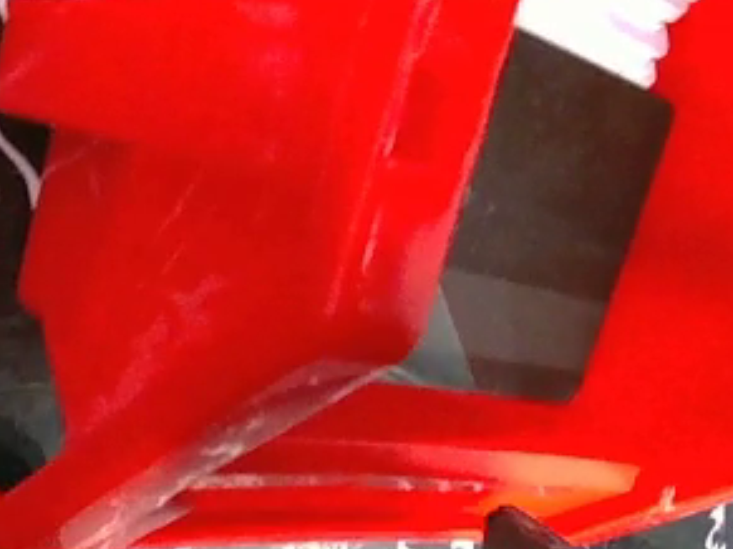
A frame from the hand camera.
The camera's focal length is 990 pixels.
Question: Compare the depth of the spot at (492, 509) and the spot at (51, 250); which is closer to the camera?
Answer: the spot at (51, 250)

Question: Compare the depth of the spot at (530, 311) and the spot at (285, 492); which is closer to the camera?
Answer: the spot at (285, 492)

Question: Compare the depth of the spot at (358, 515) and the spot at (129, 280); which is closer to the camera?
Answer: the spot at (129, 280)

Question: If you stretched a string from the spot at (51, 250) straight to the spot at (492, 509), how long would it be? Roughly is fine.
Answer: approx. 8 cm

Question: What is the distance between the camera and the spot at (615, 371)? Roughly is fine.
Answer: approx. 18 cm

Question: How far is the spot at (358, 515) from the spot at (129, 280)? Roughly is fine.
Answer: approx. 5 cm

